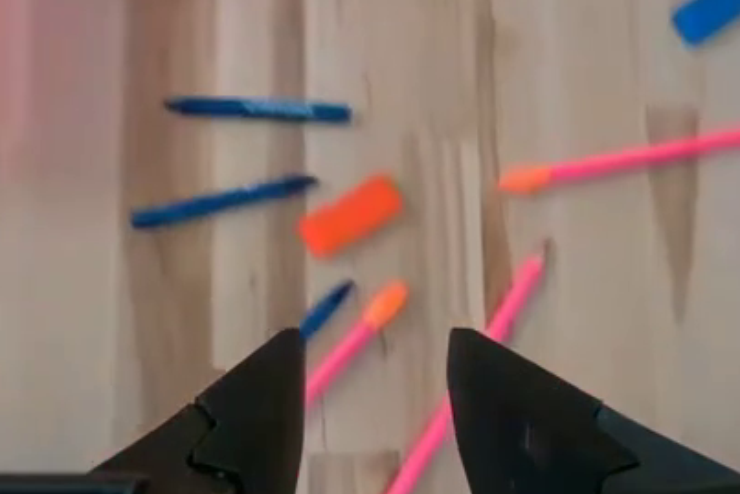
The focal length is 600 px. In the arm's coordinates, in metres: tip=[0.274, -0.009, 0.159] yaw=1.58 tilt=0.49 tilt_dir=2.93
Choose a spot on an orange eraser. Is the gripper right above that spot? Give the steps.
Orange eraser: pixel (351, 215)
Where the gripper would land: (314, 342)
Gap right in the image: about 0.019 m
Gap up in the image: about 0.061 m
Image right, in the arm's axes = (cos(yaw), sin(yaw)) = (cos(1.58), sin(1.58)) = (-0.009, 1.000)
Image up, in the arm's axes = (-sin(yaw), cos(yaw)) = (-1.000, -0.009)
Move = gap right * image right + gap up * image up = 0.019 * (-0.009, 1.000) + 0.061 * (-1.000, -0.009) = (-0.061, 0.018) m
Target = tip + move = (0.274, -0.009) + (-0.061, 0.018) = (0.213, 0.009) m
Distance to move = sqrt((-0.061)^2 + 0.018^2) = 0.064 m
Lined up (within 0.02 m)? 0.064 >= 0.02, so no
